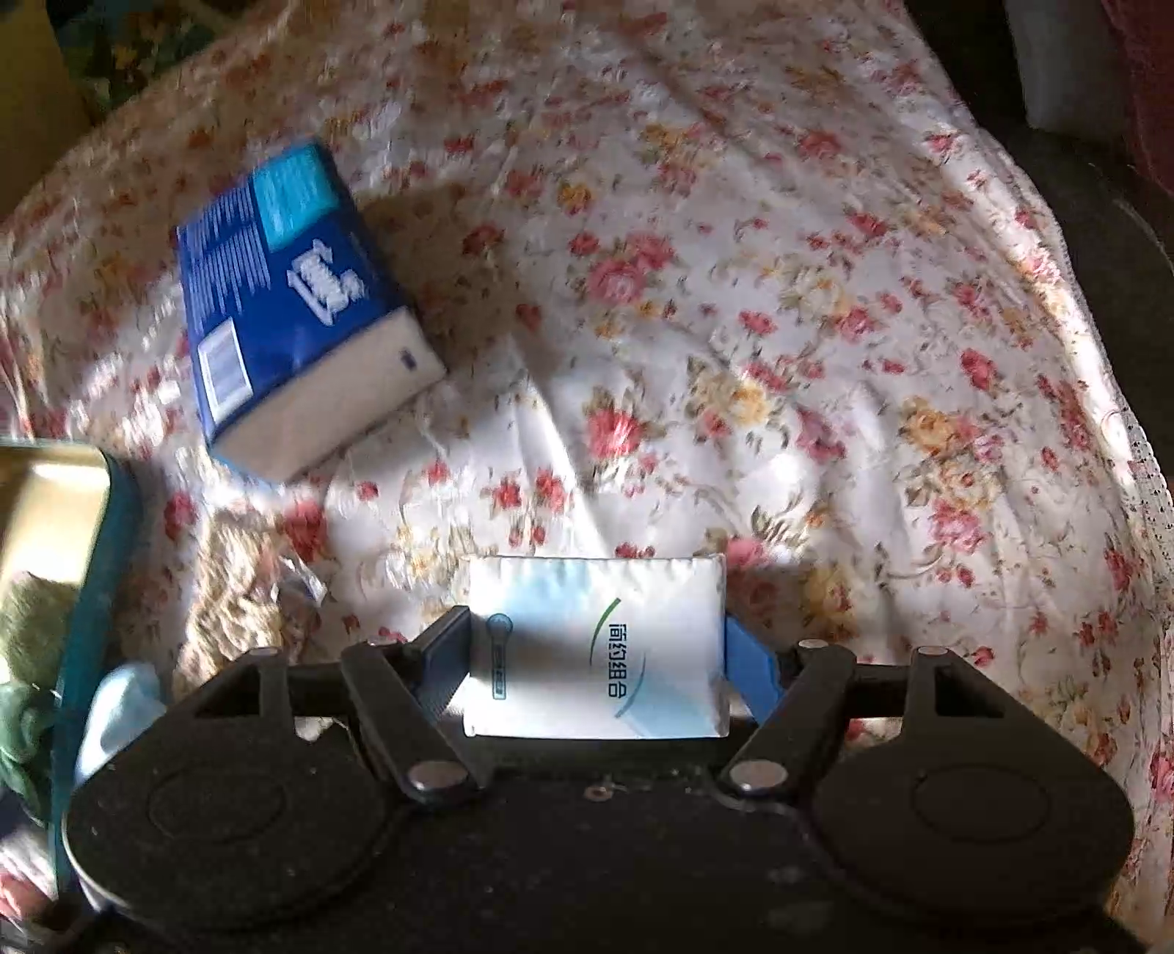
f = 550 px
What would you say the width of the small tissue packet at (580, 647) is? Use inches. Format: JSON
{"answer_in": 2.4}
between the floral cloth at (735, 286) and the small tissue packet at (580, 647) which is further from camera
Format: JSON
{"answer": "floral cloth"}
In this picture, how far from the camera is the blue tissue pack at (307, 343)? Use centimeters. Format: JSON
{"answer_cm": 17.0}
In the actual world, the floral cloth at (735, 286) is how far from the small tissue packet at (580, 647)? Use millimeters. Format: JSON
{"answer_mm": 185}
